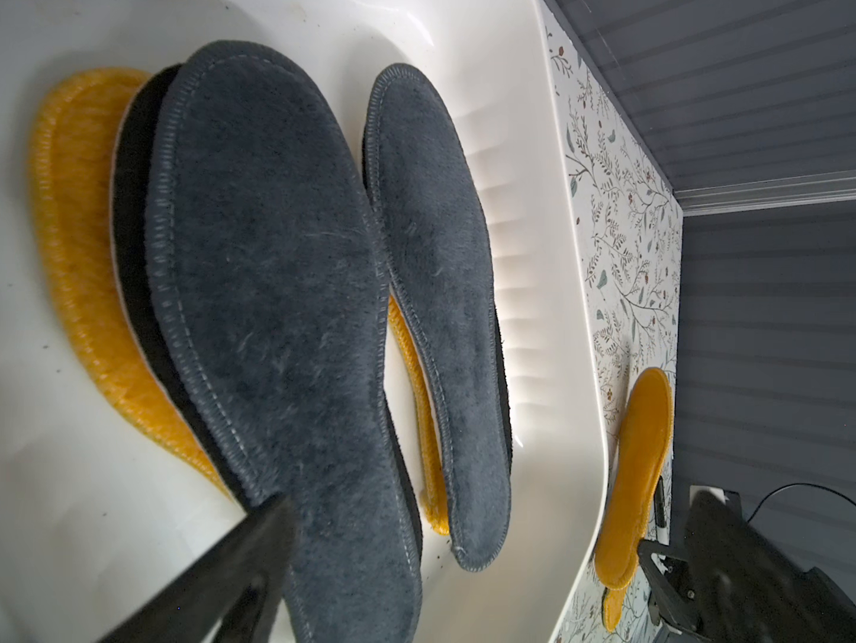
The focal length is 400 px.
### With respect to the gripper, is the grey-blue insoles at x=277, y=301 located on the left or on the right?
left

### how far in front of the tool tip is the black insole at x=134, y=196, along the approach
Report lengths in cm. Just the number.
5.7

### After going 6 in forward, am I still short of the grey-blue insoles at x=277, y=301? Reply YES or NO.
NO

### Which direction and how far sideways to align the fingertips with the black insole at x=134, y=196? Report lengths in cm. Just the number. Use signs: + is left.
10.7

